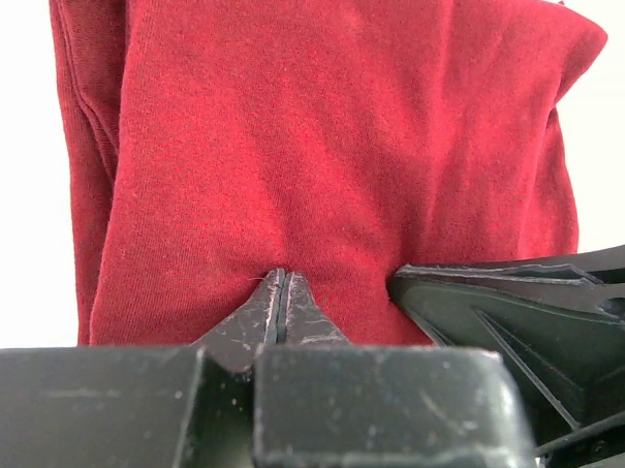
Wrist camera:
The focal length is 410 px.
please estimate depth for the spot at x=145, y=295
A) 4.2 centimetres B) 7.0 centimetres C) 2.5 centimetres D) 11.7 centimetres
D
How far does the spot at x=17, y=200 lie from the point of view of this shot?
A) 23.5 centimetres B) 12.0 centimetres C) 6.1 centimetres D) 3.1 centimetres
B
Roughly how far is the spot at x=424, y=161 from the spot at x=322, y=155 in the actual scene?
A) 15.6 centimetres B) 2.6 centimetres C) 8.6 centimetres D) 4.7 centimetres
D
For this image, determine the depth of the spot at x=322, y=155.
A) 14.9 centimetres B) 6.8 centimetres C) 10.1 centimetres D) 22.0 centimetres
A
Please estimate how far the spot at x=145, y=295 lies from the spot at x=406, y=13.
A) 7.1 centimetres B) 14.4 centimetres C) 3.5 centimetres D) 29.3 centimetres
B
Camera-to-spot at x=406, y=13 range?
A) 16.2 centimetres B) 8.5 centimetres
A
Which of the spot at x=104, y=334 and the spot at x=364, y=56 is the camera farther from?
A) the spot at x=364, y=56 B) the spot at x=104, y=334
A
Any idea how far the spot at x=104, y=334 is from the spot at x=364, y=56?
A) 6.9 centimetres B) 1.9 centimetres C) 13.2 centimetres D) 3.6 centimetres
C
